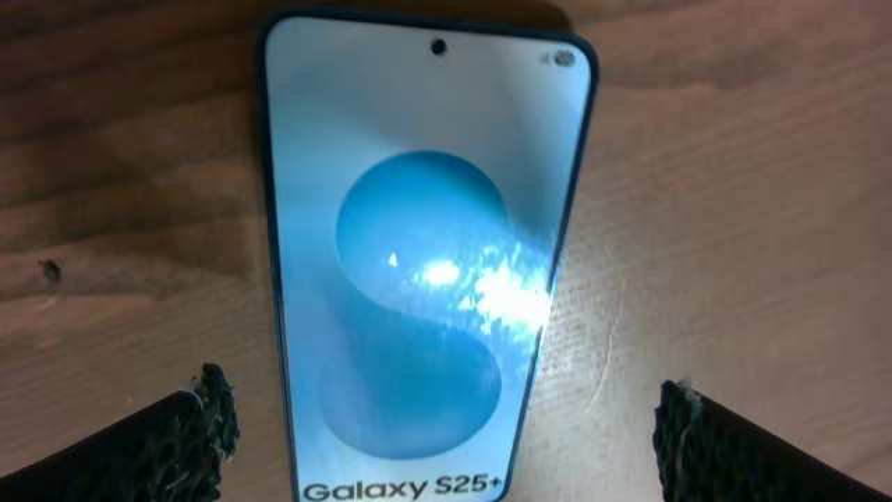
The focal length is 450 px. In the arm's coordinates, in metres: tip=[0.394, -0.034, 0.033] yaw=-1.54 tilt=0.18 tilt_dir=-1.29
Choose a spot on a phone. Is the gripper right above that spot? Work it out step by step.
Phone: at (425, 113)
Spot straight below the gripper: (425, 324)
Gap right in the picture: about 0.001 m
Gap up in the picture: about 0.056 m
Picture right, in the arm's axes = (cos(yaw), sin(yaw)) = (cos(-1.54), sin(-1.54)) = (0.031, -1.000)
Picture up, in the arm's axes = (-sin(yaw), cos(yaw)) = (1.000, 0.031)
Move = gap right * picture right + gap up * picture up = 0.001 * (0.031, -1.000) + 0.056 * (1.000, 0.031) = (0.056, 0.001) m
New position = tip + move = (0.394, -0.034) + (0.056, 0.001) = (0.450, -0.033) m
Length of the move = sqrt(0.056^2 + 0.001^2) = 0.056 m
Lined up (within 0.02 m)? 0.056 >= 0.02, so no
